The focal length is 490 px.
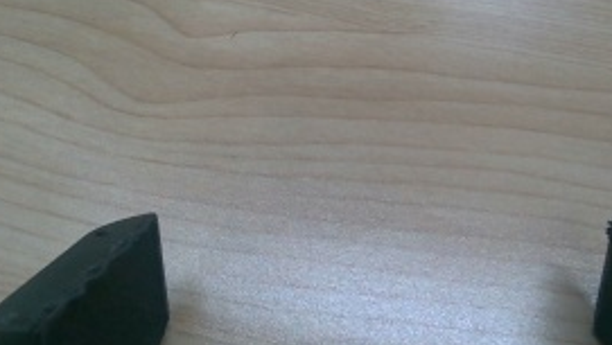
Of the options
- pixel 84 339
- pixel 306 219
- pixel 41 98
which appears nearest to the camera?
pixel 84 339

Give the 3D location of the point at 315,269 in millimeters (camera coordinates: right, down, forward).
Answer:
(2, 21, 107)

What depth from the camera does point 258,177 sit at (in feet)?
0.391

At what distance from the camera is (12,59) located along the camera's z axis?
0.468 feet

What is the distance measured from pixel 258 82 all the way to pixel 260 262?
51 millimetres

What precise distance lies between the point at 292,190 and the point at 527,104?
0.215ft

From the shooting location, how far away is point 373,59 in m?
0.137

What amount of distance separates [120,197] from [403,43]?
85 millimetres

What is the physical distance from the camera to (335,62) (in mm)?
137

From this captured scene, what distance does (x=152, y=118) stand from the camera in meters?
0.130

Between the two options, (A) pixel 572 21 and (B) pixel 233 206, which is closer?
(B) pixel 233 206

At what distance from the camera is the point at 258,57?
0.139m

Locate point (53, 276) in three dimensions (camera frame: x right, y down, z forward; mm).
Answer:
(-34, 14, 67)

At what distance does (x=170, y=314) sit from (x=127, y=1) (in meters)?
0.098

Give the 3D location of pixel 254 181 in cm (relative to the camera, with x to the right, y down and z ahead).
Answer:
(-1.2, 0.2, 11.9)

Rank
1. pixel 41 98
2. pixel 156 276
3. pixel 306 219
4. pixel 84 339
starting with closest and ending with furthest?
pixel 84 339 → pixel 156 276 → pixel 306 219 → pixel 41 98

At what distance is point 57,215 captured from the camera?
0.116 meters

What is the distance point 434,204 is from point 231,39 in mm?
74

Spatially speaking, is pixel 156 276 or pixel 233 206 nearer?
pixel 156 276

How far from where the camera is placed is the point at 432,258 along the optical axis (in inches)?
4.20

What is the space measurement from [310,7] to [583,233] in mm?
97

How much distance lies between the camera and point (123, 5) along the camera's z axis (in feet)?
0.499

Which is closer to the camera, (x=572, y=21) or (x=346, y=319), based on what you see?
(x=346, y=319)
